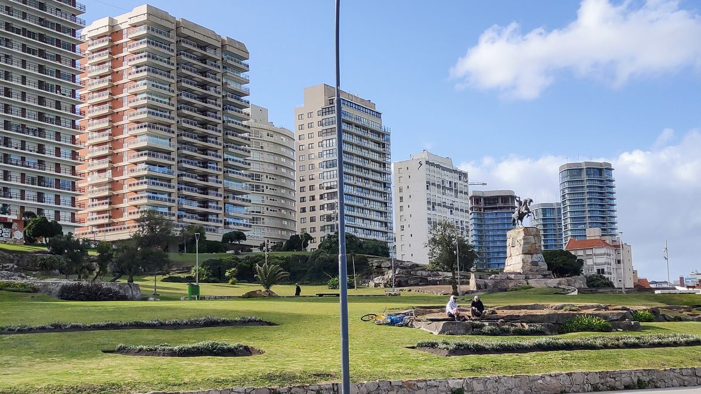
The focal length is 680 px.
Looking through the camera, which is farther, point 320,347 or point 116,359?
point 320,347

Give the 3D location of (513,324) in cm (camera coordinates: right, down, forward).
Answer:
(717, 565, 2975)

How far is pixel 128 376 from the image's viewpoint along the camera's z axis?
17.6 metres

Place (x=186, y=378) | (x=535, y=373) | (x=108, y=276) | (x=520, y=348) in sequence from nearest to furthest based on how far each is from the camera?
(x=186, y=378)
(x=535, y=373)
(x=520, y=348)
(x=108, y=276)

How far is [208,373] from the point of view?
60.3 ft

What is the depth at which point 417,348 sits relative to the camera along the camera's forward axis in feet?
80.5

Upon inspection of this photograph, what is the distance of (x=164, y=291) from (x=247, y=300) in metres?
19.2

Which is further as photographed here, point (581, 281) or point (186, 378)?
point (581, 281)

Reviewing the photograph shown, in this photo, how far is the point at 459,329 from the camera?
2807 centimetres

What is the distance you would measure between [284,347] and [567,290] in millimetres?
45522

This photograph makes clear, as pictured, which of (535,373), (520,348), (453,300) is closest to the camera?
(535,373)

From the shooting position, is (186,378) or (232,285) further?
(232,285)

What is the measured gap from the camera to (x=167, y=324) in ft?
93.5

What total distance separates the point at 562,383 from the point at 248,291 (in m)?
46.0

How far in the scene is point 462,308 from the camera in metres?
44.6

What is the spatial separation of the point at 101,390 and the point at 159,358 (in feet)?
16.0

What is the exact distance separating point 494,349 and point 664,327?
46.1 ft

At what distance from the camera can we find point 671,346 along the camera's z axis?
27124 mm

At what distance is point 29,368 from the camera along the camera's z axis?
732 inches

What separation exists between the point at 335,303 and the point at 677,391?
27545mm

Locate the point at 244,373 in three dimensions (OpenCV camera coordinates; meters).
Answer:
(-2.92, 4.86, 18.50)

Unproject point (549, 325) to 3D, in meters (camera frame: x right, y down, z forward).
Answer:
(8.92, 5.80, 30.41)

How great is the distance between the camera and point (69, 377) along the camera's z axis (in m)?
17.2
